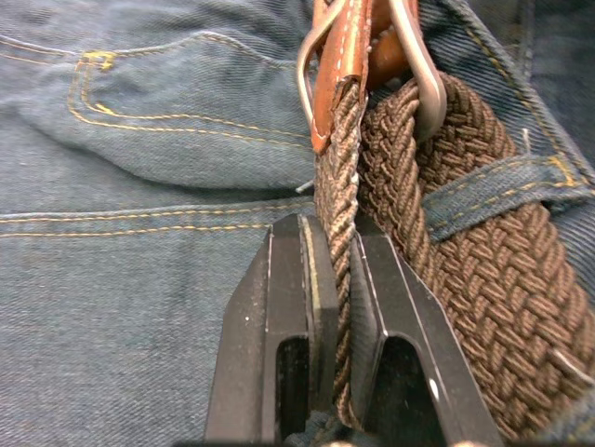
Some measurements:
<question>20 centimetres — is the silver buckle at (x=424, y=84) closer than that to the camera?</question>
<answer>yes</answer>
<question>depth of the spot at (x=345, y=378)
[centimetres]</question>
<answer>About 6.8 centimetres from the camera.</answer>
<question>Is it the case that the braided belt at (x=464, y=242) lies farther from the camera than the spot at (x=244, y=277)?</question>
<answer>yes</answer>
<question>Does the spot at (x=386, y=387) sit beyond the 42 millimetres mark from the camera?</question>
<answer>yes</answer>
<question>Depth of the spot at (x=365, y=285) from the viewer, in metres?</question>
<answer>It's about 0.063 metres away.</answer>
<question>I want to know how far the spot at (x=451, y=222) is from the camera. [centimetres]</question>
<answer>About 9.1 centimetres.</answer>
